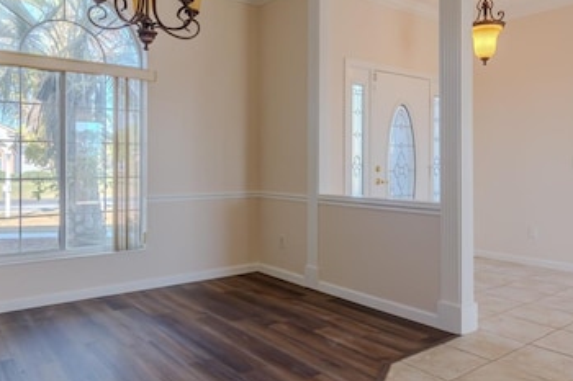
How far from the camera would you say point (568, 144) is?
5.15m

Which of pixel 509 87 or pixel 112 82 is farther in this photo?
pixel 509 87

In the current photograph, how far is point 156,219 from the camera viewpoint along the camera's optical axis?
466cm

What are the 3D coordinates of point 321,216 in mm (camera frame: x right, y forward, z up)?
(344, 4579, -246)

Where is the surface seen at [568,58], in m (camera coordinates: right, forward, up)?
(3.16, 5.12, 1.49)

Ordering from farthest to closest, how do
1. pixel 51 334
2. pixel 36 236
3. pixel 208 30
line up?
pixel 208 30 → pixel 36 236 → pixel 51 334

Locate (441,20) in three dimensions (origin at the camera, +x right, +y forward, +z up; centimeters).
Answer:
(115, 339, 127)

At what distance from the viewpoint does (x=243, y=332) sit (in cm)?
351

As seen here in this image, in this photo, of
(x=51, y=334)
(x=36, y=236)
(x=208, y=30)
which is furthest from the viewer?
(x=208, y=30)

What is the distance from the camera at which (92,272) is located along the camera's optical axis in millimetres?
4334

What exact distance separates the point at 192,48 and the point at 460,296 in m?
3.45

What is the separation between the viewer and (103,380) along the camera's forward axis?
9.09 ft

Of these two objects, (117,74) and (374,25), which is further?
(374,25)

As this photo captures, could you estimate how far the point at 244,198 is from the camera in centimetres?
530

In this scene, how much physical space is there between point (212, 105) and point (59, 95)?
58.6 inches

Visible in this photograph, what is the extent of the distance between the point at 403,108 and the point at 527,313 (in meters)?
2.67

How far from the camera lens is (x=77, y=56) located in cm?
417

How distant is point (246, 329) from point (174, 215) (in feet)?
5.48

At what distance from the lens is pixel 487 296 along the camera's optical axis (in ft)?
14.3

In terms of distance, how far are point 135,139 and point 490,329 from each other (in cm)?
345

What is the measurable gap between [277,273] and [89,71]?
2777mm

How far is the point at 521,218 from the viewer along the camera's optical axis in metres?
5.63

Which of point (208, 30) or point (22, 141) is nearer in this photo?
point (22, 141)
